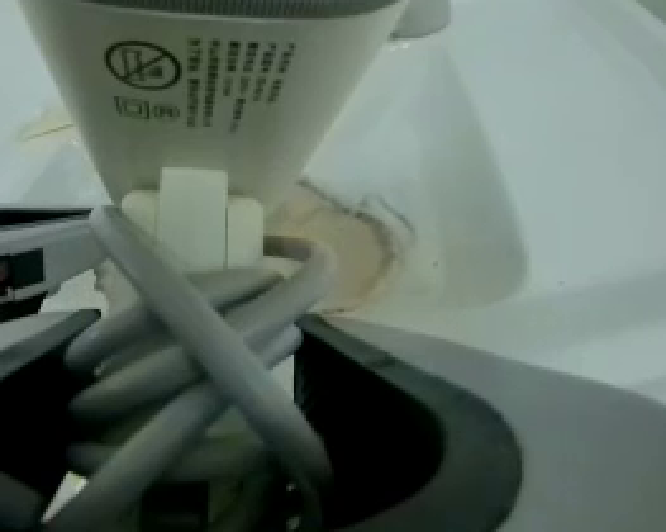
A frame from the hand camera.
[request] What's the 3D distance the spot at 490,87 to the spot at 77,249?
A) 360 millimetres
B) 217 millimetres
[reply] A
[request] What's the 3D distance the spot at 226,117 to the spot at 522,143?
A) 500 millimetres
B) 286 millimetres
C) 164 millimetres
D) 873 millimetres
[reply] B
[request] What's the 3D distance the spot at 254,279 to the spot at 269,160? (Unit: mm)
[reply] 30 millimetres
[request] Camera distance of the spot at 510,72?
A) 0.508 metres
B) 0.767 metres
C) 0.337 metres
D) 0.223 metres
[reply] C
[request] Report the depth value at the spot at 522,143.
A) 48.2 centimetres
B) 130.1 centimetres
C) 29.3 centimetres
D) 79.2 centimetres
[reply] C
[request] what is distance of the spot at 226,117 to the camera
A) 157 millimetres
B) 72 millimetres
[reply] B
